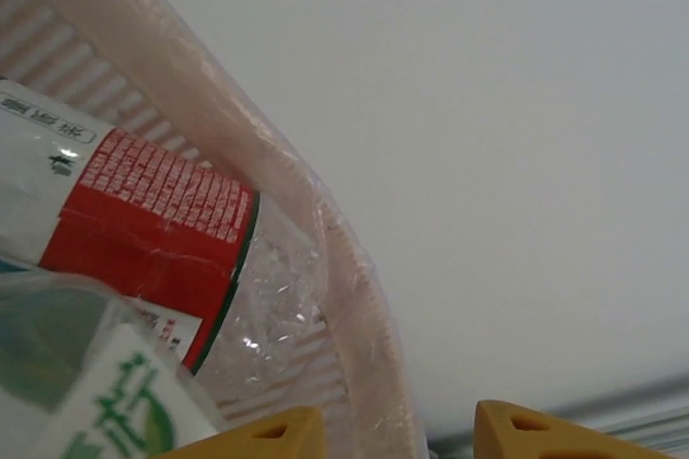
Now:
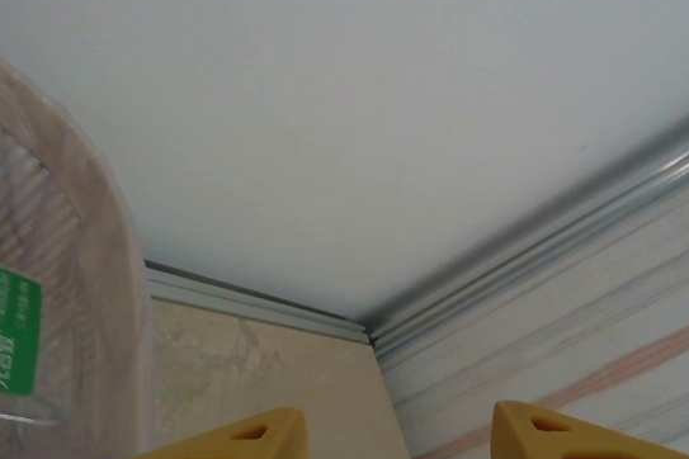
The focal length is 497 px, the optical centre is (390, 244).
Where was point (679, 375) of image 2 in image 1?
out of view
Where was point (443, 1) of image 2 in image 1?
[650, 167]
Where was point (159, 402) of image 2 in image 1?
out of view
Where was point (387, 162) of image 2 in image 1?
[528, 303]
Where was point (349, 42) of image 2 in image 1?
[542, 185]
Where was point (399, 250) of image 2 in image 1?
[501, 387]
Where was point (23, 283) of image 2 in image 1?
out of view
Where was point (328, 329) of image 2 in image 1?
hidden
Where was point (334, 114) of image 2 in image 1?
[497, 247]
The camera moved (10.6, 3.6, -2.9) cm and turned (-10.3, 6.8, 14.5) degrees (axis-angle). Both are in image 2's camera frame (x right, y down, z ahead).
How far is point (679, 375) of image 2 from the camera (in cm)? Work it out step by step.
In image 1: out of view, so can't triangulate
Estimated depth ≈ 76.2 cm
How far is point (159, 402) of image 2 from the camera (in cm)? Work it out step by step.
In image 1: out of view, so can't triangulate
Estimated depth ≈ 51.9 cm
